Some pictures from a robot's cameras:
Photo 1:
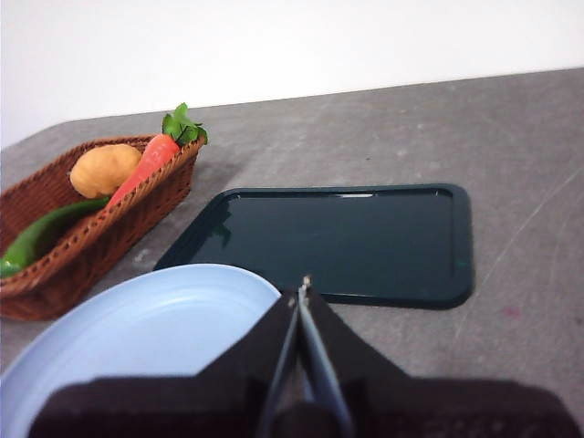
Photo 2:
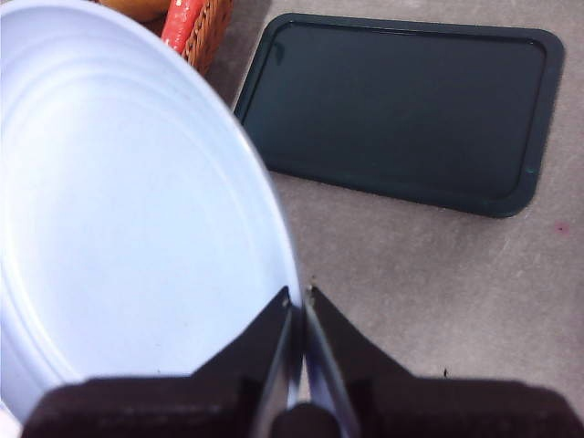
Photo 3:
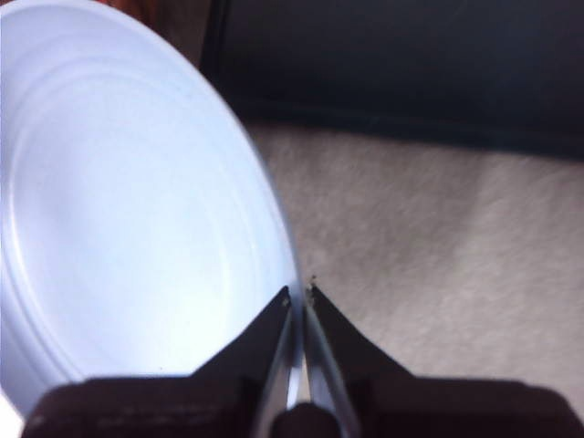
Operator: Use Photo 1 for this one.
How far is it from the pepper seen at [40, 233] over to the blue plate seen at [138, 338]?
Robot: 18.2 centimeters.
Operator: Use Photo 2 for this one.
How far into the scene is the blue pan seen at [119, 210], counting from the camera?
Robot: 17.0 centimeters.
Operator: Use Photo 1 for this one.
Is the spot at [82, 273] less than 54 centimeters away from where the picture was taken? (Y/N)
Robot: Y.
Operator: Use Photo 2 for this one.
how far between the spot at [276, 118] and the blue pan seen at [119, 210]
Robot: 24.4 centimeters.
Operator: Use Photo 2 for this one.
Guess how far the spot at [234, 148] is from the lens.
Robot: 13.1 centimeters.
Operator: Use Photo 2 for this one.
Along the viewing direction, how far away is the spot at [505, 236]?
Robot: 30.9 centimeters.
